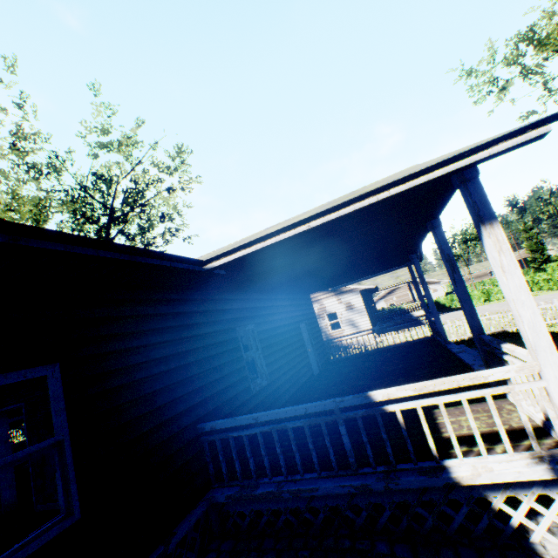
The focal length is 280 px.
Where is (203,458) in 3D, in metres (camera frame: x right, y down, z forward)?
(-1.24, 2.95, 4.60)

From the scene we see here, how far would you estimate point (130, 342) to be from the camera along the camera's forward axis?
406 centimetres

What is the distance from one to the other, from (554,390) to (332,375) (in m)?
8.07

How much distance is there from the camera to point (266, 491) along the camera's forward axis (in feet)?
13.2

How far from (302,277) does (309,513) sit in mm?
5503

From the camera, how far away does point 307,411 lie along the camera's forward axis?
4.04 metres

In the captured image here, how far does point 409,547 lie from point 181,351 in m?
4.11

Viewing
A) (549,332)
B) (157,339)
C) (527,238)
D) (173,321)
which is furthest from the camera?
(527,238)

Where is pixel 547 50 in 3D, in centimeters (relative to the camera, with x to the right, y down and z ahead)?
(1548, -1321, 1611)

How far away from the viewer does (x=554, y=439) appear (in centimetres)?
346

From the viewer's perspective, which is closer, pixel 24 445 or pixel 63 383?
pixel 63 383

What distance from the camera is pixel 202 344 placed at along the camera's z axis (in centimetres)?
550

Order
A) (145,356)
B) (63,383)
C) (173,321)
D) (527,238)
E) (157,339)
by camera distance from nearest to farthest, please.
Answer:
(63,383) → (145,356) → (157,339) → (173,321) → (527,238)

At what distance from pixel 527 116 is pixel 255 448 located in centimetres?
2326

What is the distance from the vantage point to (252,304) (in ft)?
26.5

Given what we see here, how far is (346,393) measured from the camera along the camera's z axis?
7832 millimetres

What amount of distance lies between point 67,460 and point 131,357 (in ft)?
4.38

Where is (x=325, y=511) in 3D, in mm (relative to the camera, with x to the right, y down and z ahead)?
(650, 3239, 3889)

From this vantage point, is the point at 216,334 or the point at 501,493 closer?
the point at 501,493

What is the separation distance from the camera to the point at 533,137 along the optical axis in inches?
111

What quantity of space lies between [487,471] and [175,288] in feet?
16.9

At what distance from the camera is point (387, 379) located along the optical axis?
26.3ft

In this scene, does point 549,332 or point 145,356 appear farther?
point 549,332
